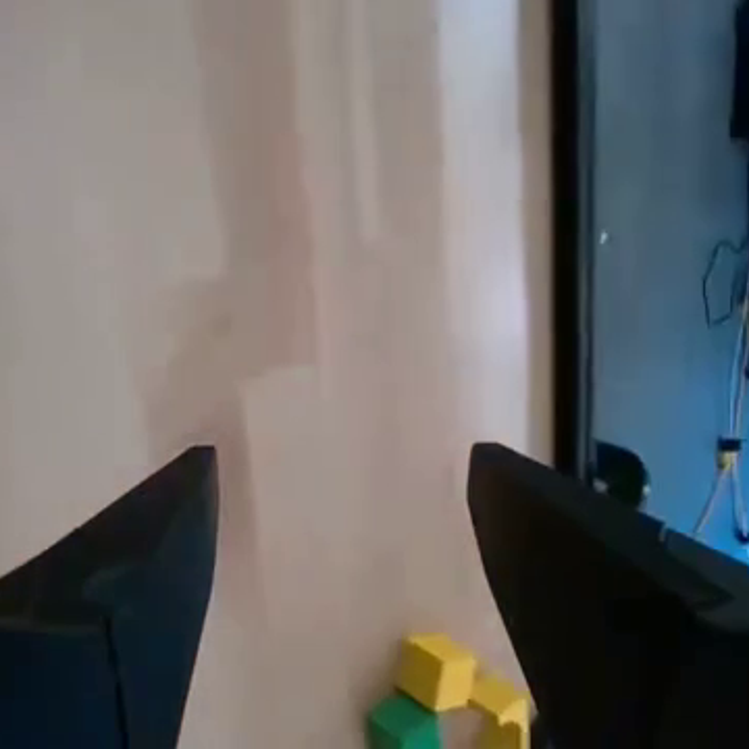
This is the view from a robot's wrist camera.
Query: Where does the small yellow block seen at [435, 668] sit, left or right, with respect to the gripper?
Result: Right
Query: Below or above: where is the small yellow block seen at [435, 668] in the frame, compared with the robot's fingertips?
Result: Below
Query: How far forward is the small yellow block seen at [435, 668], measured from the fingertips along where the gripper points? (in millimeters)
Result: 204 mm
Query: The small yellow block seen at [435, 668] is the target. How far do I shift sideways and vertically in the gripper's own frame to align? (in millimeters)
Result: 77 mm to the right, 235 mm down
